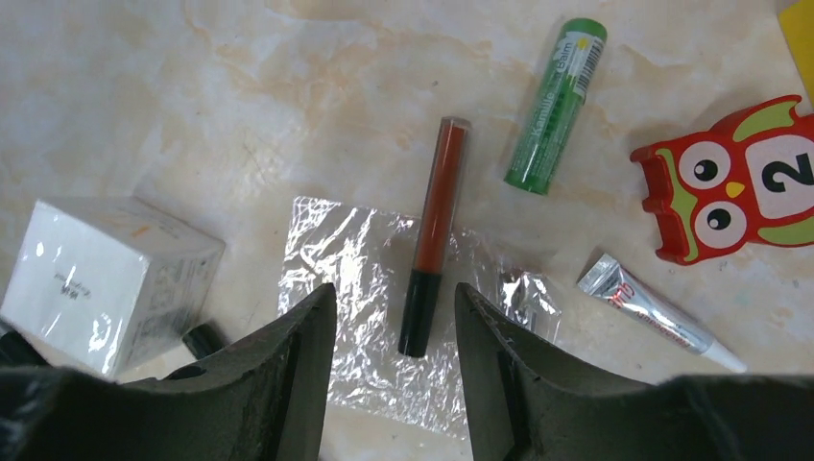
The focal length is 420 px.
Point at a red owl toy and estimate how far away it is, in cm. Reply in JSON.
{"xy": [730, 173], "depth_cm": 15.1}
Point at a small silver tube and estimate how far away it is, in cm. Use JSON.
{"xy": [609, 282], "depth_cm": 17.2}
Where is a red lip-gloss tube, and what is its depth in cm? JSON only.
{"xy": [450, 148], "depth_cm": 17.3}
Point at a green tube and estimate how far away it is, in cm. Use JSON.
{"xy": [584, 34], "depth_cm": 15.6}
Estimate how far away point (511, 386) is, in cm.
7.5
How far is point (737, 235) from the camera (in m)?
0.15
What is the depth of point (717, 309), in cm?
17.2
